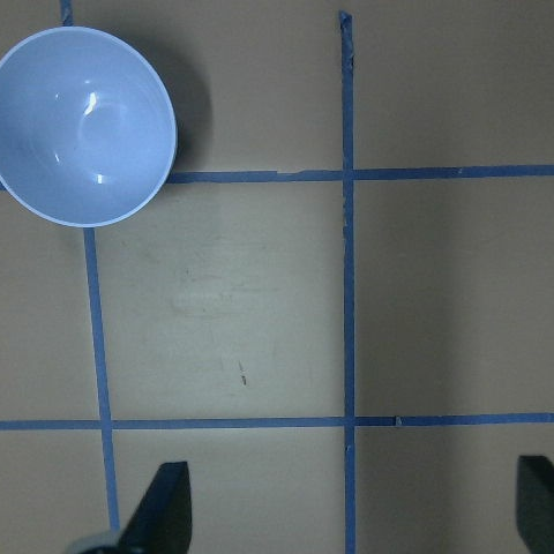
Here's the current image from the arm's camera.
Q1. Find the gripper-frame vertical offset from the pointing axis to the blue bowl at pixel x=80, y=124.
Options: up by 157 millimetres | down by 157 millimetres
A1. up by 157 millimetres

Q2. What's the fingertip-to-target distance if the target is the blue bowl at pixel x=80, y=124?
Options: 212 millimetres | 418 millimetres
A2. 418 millimetres

